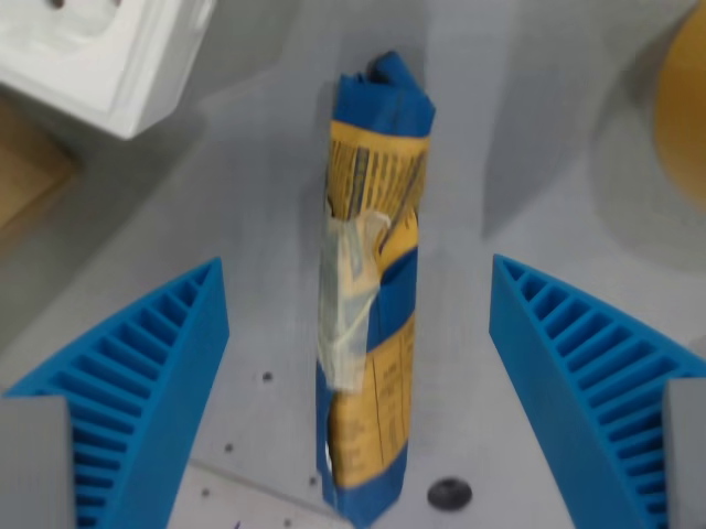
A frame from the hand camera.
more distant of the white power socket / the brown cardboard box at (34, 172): The brown cardboard box.
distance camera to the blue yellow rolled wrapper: 0.175 m.
